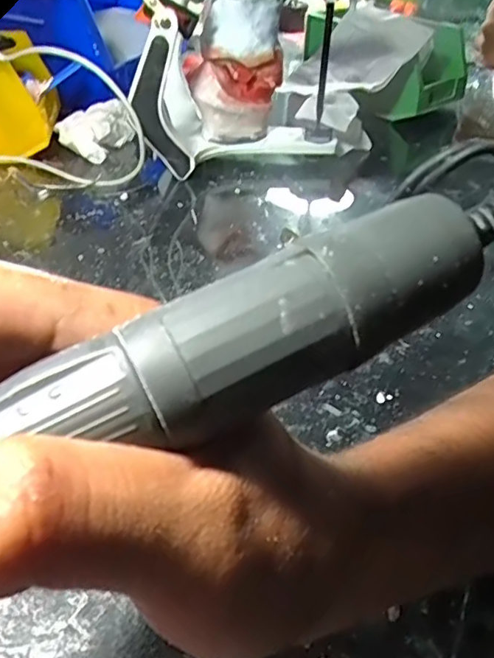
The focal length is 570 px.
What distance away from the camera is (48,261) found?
39.7 cm

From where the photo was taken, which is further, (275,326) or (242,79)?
(242,79)

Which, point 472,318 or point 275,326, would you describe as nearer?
point 275,326

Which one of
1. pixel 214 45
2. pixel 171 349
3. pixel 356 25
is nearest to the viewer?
pixel 171 349

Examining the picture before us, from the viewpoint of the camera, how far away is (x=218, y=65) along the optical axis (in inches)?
18.86

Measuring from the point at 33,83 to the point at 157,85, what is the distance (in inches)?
6.24

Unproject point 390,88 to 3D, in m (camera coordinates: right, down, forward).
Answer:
(0.161, -0.271, 0.639)

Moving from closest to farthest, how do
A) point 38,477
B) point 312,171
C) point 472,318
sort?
point 38,477
point 472,318
point 312,171

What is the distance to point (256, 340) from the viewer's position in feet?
0.337

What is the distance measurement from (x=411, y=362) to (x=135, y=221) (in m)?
0.238

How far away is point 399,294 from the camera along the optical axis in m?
0.110

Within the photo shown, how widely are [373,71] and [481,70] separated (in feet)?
1.272

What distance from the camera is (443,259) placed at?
112 mm

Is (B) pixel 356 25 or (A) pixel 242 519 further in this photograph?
(B) pixel 356 25

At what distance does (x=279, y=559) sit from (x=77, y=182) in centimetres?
44.3

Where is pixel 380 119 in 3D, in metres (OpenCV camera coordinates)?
(0.156, -0.244, 0.662)

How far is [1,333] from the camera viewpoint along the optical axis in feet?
0.363

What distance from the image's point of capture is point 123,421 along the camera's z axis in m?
0.096

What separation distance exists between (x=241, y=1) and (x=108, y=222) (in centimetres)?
20.1

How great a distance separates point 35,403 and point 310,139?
0.494 m

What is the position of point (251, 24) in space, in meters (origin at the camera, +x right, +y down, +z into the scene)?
(0.003, -0.242, 0.453)

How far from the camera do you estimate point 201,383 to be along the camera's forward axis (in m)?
0.100

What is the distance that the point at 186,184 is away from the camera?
50.8 cm
